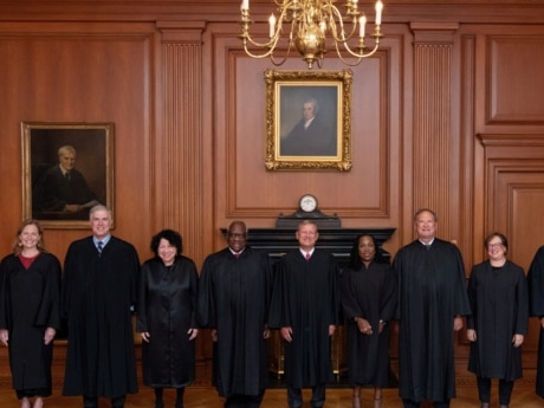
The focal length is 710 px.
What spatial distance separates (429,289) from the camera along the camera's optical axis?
6.54m

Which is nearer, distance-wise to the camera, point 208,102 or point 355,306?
point 355,306

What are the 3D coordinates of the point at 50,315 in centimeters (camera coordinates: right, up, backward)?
(-201, -101, -657)

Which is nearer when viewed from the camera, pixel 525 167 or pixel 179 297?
pixel 179 297

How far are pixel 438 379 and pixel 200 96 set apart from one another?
3974mm

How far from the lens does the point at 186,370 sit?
6575 mm

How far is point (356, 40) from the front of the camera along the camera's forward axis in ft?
25.8

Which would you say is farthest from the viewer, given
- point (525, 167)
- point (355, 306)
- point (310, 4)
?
point (525, 167)

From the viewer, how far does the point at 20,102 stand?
813 centimetres

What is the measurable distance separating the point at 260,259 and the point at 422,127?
8.56 ft

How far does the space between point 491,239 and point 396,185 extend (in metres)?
1.68

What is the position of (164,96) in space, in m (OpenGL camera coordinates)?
(-1.20, 1.21, -8.03)

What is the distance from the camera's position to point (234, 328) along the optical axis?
21.6 feet

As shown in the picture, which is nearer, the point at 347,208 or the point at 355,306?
the point at 355,306

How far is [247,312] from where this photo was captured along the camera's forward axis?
259 inches

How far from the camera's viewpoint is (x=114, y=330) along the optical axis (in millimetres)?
6643

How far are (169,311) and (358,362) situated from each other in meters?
1.80

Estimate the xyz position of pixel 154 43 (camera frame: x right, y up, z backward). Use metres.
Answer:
(-1.33, 1.82, -8.06)

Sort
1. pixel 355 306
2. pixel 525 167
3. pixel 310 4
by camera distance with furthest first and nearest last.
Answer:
pixel 525 167, pixel 355 306, pixel 310 4

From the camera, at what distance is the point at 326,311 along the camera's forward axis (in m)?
6.57

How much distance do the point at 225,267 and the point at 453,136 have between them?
10.3 feet

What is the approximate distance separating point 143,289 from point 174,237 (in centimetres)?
55

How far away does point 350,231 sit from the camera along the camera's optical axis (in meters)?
7.68
